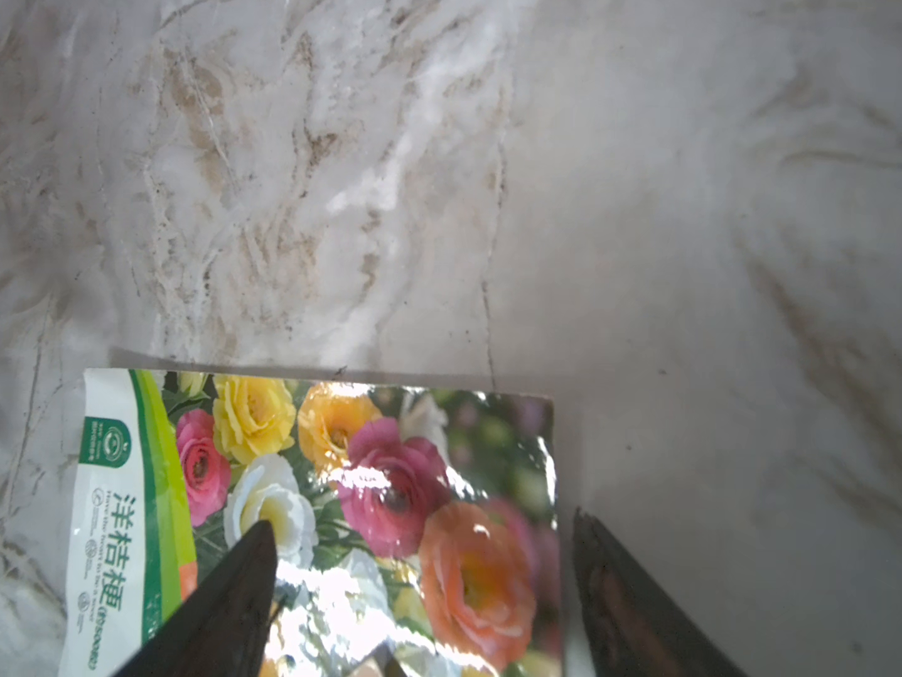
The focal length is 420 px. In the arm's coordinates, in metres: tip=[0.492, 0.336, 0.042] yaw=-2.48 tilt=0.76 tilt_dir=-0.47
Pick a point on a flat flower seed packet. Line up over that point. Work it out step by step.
Flat flower seed packet: at (353, 481)
Where the gripper would land: (449, 524)
Gap right in the picture ≈ -0.028 m
Gap up in the picture ≈ 0.008 m
Picture right, in the arm's axes = (cos(yaw), sin(yaw)) = (cos(-2.48), sin(-2.48)) = (-0.789, -0.614)
Picture up, in the arm's axes = (-sin(yaw), cos(yaw)) = (0.614, -0.789)
Move = gap right * picture right + gap up * picture up = -0.028 * (-0.789, -0.614) + 0.008 * (0.614, -0.789) = (0.027, 0.011) m
New position = tip + move = (0.492, 0.336) + (0.027, 0.011) = (0.519, 0.347) m
Distance to move = sqrt(0.027^2 + 0.011^2) = 0.029 m
Lined up already (within 0.02 m)? 0.029 >= 0.02, so no
